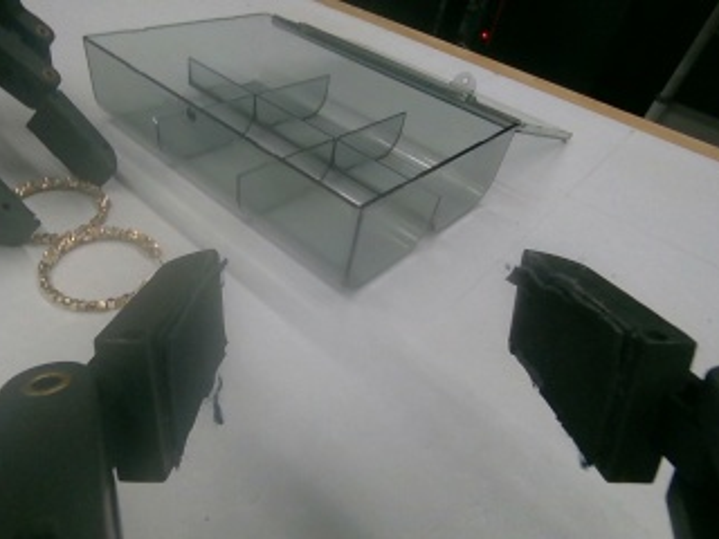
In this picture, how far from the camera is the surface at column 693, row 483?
6.7cm
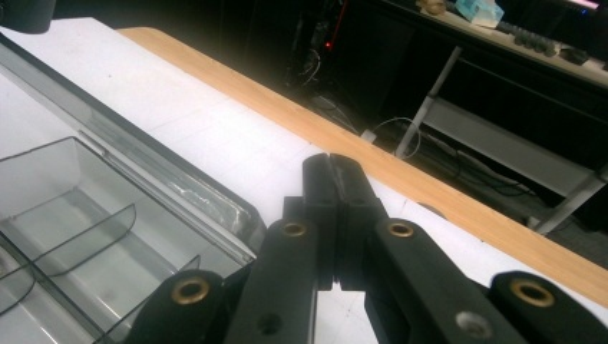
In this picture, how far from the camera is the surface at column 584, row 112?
118.5cm
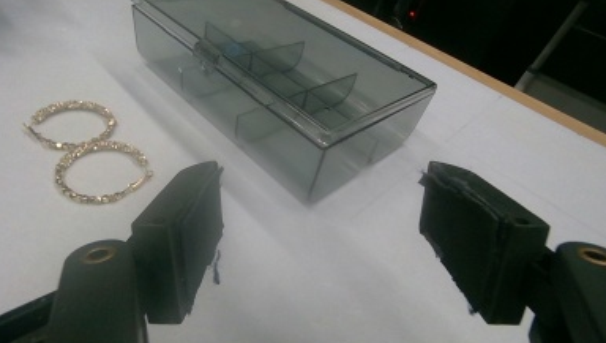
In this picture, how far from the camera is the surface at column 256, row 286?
15.2cm
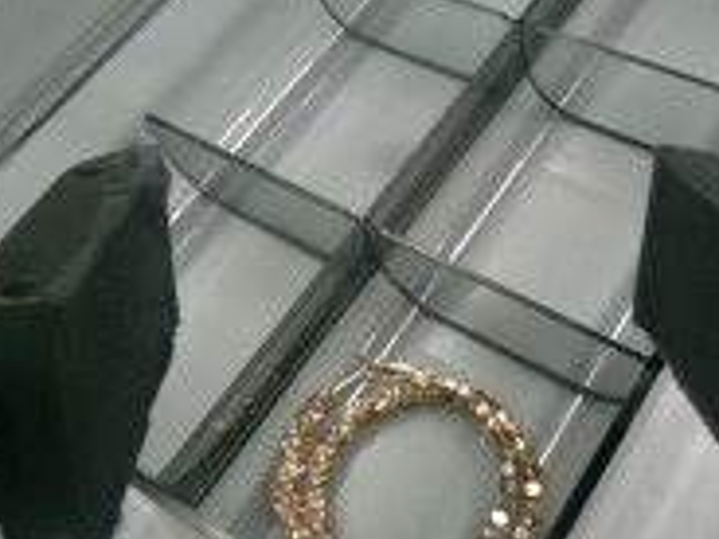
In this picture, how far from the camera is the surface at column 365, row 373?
16.8cm
